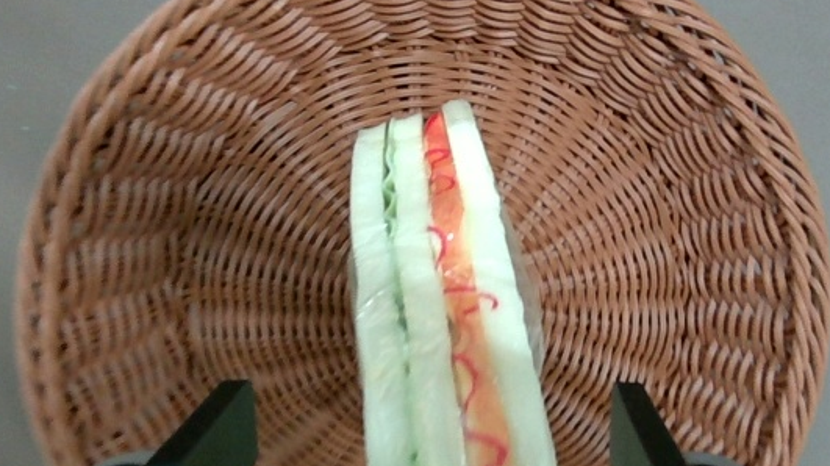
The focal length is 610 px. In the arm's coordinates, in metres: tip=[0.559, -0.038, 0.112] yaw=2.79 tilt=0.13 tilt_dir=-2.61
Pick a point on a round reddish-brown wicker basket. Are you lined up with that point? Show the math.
Round reddish-brown wicker basket: pixel (185, 247)
Going straight down, the gripper lands at: (437, 391)
Gap right in the picture ≈ -0.105 m
Gap up in the picture ≈ 0.027 m
Picture right, in the arm's axes = (cos(yaw), sin(yaw)) = (cos(2.79), sin(2.79)) = (-0.939, 0.344)
Picture up, in the arm's axes = (-sin(yaw), cos(yaw)) = (-0.344, -0.939)
Move = gap right · picture right + gap up · picture up = -0.105 · (-0.939, 0.344) + 0.027 · (-0.344, -0.939) = (0.089, -0.061) m
Target = tip + move = (0.559, -0.038) + (0.089, -0.061) = (0.648, -0.099) m
Length of the move = √(0.089² + (-0.061)²) = 0.108 m
Lined up (within 0.02 m)? 0.108 ≥ 0.02, so no
